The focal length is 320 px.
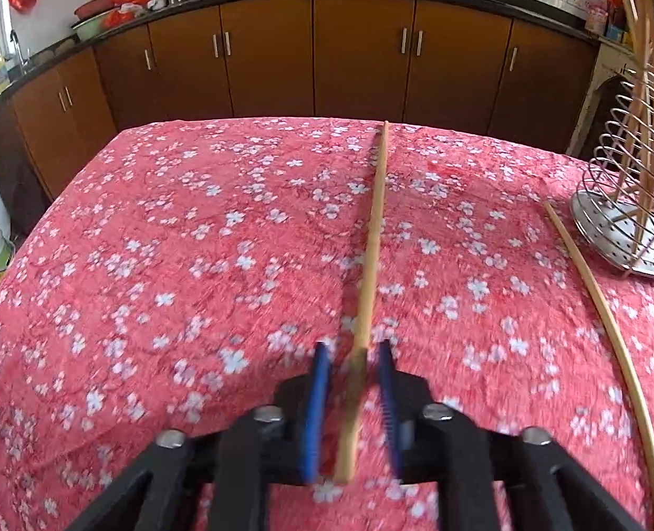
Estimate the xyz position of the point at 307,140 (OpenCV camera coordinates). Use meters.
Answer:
(-0.017, -0.100, 0.247)

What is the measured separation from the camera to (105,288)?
0.156 meters

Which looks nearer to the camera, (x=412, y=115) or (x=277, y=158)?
(x=277, y=158)

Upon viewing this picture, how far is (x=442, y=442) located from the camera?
67 millimetres

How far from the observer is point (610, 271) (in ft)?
0.508

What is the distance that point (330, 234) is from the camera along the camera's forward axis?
17.9 cm

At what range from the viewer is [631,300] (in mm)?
139

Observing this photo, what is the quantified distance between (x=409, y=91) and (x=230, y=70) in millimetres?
759

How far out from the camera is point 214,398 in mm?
120

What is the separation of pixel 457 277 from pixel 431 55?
1222 mm

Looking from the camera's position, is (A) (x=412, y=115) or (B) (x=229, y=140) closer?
(B) (x=229, y=140)

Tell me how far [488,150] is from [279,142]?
177 mm

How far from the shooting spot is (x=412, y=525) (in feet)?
0.279

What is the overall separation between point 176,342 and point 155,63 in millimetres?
1565

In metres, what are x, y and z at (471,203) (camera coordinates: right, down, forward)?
(0.094, -0.041, 0.195)

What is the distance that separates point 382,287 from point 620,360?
13.9cm

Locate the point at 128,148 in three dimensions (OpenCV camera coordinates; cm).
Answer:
(-19.6, -11.3, 25.9)

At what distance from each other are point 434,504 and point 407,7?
131.1cm

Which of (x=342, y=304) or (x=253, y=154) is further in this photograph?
(x=253, y=154)

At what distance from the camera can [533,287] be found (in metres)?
0.150

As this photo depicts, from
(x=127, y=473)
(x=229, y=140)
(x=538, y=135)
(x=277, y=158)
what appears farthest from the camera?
(x=538, y=135)

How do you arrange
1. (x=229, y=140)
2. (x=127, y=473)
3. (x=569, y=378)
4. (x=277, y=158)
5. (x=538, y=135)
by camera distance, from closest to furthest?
(x=127, y=473) → (x=569, y=378) → (x=277, y=158) → (x=229, y=140) → (x=538, y=135)

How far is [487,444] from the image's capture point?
6.2 cm
